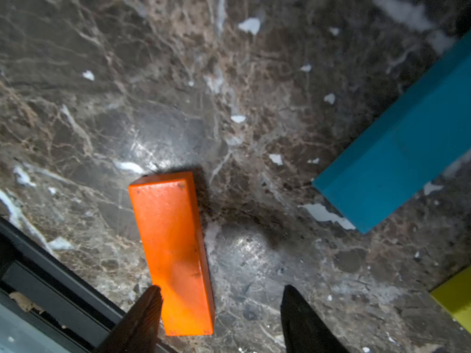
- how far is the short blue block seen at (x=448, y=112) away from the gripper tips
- 12 centimetres in a straight line.
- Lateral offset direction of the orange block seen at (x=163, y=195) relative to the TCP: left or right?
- The orange block seen at (x=163, y=195)? left.
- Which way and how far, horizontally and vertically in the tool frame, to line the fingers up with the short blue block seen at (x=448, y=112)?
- Move the gripper 9 centimetres right and 8 centimetres up.
